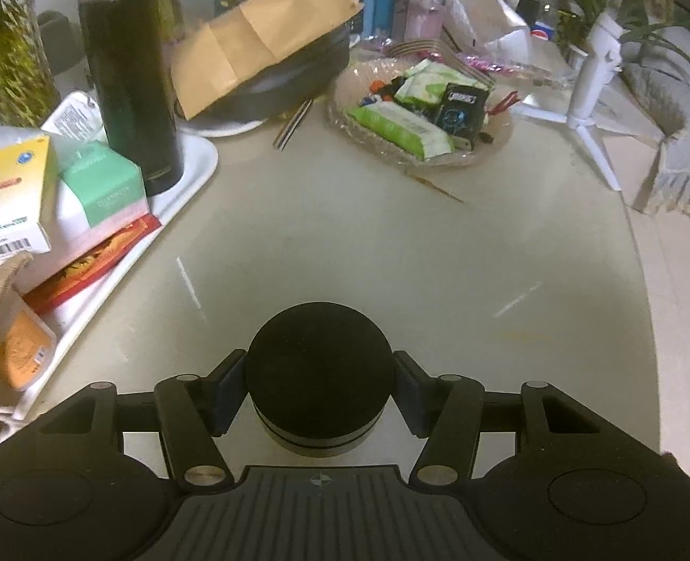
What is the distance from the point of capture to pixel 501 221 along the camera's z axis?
0.345 m

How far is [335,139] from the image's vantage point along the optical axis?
1.324ft

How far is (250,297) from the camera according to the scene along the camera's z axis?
0.896 feet

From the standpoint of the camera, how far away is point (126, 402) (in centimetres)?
8.4

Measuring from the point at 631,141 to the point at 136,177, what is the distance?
1.318 metres

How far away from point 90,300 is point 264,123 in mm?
277

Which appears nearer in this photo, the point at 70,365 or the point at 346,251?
the point at 70,365

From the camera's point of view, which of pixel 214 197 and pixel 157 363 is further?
pixel 214 197

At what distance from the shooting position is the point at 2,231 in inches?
6.77

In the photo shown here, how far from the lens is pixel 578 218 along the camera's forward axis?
36.2 centimetres

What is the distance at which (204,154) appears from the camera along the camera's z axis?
347 mm

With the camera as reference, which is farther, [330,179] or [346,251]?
[330,179]

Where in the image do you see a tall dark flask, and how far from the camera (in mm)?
(128, 54), 226 mm

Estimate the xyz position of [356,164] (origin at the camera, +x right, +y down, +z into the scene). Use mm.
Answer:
(12, -114, 378)

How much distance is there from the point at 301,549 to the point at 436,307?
0.809 feet

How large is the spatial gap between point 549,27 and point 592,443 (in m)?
1.246

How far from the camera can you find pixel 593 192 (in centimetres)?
39.8

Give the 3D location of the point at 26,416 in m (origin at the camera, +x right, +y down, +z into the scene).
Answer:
(-0.203, 0.091, 0.180)

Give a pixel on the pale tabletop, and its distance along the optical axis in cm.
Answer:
(377, 255), 30.7 cm
